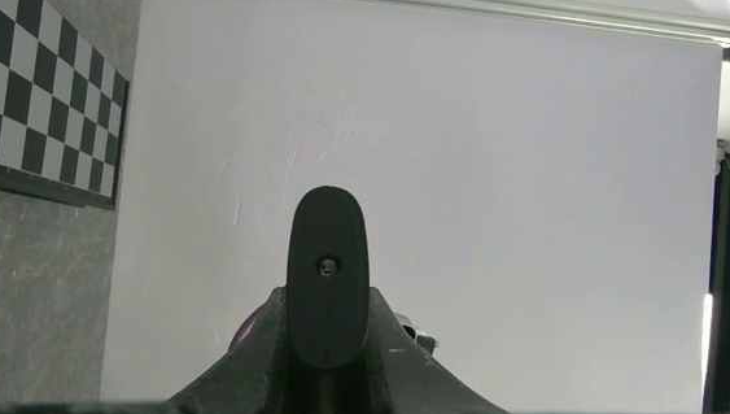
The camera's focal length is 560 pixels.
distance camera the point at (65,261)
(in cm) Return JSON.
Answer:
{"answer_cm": 61.3}
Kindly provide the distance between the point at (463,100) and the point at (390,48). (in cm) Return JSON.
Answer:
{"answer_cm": 14.0}
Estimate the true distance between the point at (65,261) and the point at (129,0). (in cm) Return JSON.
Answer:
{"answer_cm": 36.8}
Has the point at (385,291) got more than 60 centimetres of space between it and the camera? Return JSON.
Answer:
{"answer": true}
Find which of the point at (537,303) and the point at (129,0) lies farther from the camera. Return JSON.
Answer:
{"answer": "point at (537,303)"}
